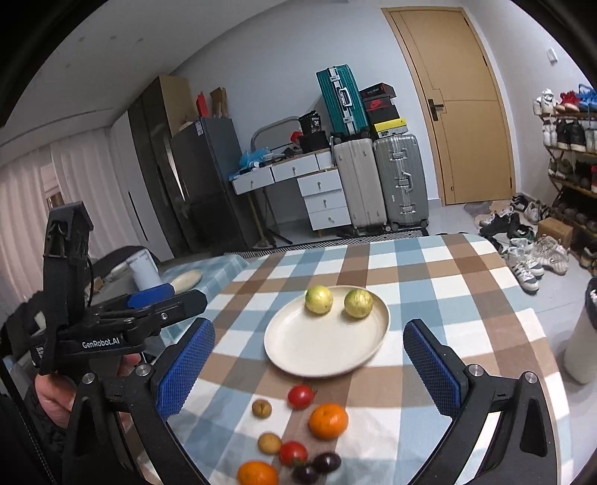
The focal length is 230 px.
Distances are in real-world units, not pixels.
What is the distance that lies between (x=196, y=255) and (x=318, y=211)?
1.671 m

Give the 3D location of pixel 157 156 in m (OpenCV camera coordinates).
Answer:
(-1.856, -1.243, 2.150)

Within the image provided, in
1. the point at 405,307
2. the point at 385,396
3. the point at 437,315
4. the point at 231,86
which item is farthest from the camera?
the point at 231,86

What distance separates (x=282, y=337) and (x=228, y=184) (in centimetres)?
203.6

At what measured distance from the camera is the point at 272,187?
7.794ft

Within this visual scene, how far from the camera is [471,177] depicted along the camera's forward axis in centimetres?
179.8

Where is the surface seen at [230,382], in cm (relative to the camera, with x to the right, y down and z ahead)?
(-12.3, 19.3, 30.2)

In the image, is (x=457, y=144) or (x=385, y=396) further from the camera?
(x=457, y=144)

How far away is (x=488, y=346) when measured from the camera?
22.2 cm

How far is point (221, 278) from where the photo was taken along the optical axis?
988mm

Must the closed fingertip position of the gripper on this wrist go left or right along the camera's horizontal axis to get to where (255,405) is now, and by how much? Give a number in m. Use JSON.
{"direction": "left", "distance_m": 0.067}

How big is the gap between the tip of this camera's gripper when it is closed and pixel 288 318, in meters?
0.284

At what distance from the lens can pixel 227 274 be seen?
1.029 meters

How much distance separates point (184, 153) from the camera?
1.960 m

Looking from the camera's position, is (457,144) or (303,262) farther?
(457,144)

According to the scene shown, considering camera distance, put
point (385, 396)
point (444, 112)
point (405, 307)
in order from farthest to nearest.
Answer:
point (444, 112), point (405, 307), point (385, 396)

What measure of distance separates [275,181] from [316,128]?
57.4cm

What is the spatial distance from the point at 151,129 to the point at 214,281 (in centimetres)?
249.5

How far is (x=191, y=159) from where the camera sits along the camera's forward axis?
1969 millimetres

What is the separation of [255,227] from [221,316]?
2.002 m

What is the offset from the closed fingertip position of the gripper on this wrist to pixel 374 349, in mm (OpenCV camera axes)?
(82, 79, 137)

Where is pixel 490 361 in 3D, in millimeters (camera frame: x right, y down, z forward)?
(232, 132, 201)

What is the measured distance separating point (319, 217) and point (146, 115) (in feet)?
8.401

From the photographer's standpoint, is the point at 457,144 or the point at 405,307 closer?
the point at 405,307

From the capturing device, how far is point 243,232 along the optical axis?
223.7 centimetres

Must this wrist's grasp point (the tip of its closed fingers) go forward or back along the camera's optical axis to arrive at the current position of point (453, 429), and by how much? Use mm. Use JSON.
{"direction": "back", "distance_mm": 89}

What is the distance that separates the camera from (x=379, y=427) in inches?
7.52
